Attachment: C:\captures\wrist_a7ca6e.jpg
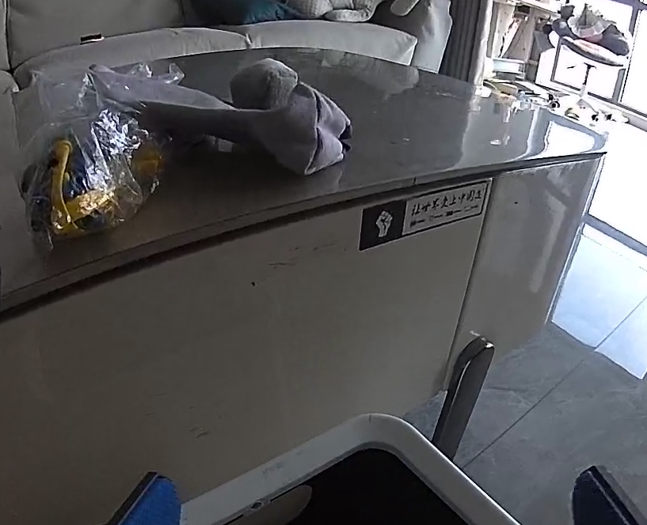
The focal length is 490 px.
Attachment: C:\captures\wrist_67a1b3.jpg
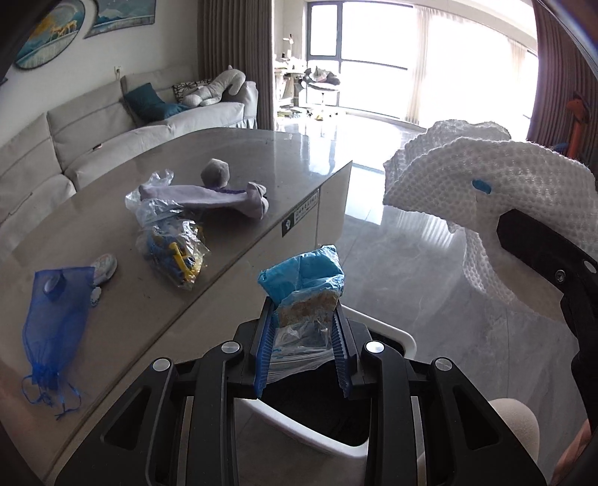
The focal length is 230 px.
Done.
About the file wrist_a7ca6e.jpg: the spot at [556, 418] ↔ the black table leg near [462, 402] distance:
286mm.
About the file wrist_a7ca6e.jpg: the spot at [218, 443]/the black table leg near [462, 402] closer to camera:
The spot at [218, 443].
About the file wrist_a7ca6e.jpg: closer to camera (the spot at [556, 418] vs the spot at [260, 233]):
The spot at [260, 233].
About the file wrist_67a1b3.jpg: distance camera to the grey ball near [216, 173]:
351mm.
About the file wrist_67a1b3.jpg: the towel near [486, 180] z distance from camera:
60mm.
